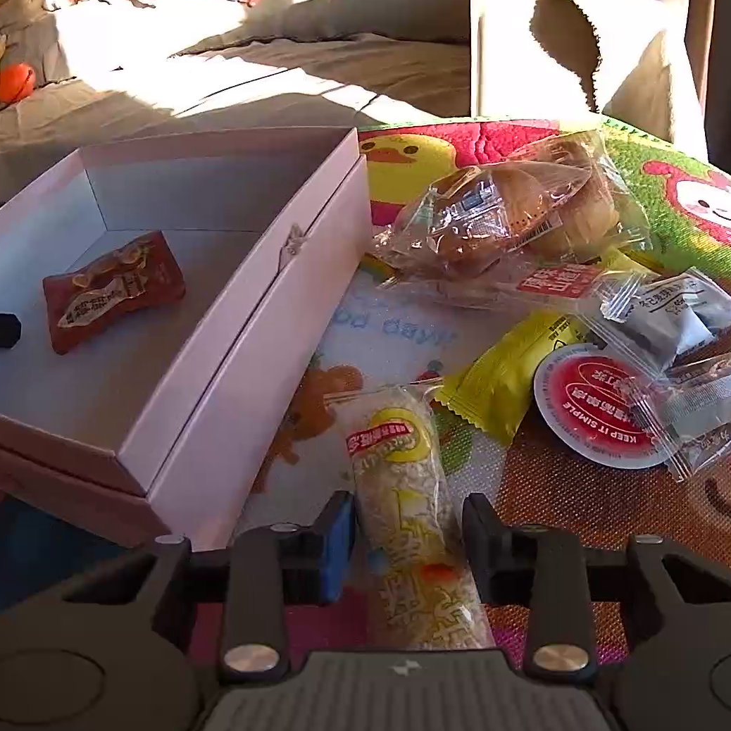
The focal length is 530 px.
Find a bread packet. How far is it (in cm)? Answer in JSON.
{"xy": [425, 601], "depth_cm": 11.5}
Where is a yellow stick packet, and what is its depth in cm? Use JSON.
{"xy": [491, 395], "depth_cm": 19.2}
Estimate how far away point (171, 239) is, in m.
0.29
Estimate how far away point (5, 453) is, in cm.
13.0
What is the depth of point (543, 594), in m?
0.07
